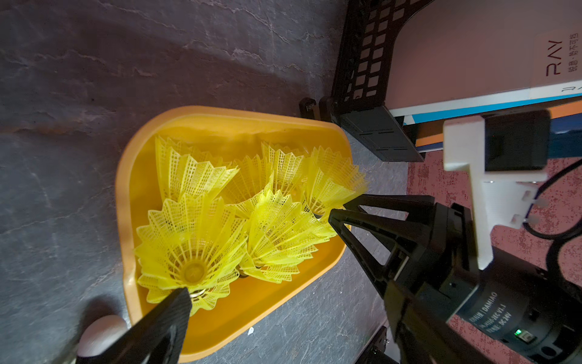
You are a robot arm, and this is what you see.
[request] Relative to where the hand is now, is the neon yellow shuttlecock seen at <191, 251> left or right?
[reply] Left
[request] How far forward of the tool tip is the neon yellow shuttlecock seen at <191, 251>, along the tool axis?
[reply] 4.0 cm
